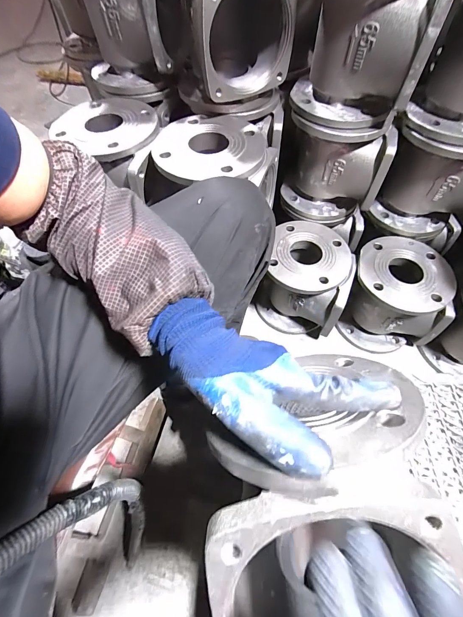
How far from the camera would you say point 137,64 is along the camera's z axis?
1.692 ft

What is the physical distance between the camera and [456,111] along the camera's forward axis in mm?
444

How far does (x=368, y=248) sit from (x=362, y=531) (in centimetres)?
53.4

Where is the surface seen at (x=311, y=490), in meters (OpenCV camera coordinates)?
(0.048, 0.109, 0.193)

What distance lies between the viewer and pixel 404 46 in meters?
0.371

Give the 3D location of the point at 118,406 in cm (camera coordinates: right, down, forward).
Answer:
(-12.9, 11.0, 36.5)

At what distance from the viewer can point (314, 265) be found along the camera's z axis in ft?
1.924

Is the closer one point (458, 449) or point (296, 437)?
point (296, 437)

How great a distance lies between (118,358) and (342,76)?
1.647ft

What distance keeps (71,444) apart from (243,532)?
23.3 centimetres

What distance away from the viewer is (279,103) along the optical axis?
20.96 inches

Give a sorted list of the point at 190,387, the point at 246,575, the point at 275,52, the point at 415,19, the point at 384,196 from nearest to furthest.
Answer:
the point at 190,387 → the point at 246,575 → the point at 415,19 → the point at 275,52 → the point at 384,196

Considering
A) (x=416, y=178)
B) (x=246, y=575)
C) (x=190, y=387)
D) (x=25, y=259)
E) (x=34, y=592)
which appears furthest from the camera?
(x=25, y=259)

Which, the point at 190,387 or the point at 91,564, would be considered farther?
the point at 91,564

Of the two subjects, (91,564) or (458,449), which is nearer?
(458,449)

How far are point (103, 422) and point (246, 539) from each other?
0.237 meters

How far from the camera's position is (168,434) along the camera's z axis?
2.097 feet

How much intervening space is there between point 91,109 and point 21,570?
626mm

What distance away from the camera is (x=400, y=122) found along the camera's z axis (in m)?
0.488

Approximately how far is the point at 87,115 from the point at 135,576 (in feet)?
2.573

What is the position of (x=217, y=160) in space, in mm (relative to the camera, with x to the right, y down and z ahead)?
(-21, -228, 452)

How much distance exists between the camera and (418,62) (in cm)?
36.9

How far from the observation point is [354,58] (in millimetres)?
409
